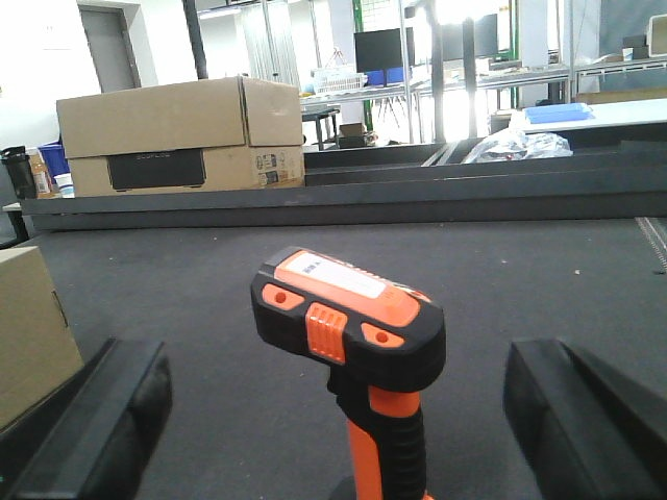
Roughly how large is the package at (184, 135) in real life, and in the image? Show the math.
True size ~ 53.4 cm
Endpoints: (63, 142), (302, 130)
Size in pixels = sqrt((302 - 63)**2 + (142 - 130)**2) = 239 px
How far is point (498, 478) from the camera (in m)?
0.372
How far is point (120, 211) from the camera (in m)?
1.147
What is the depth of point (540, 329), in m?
0.545
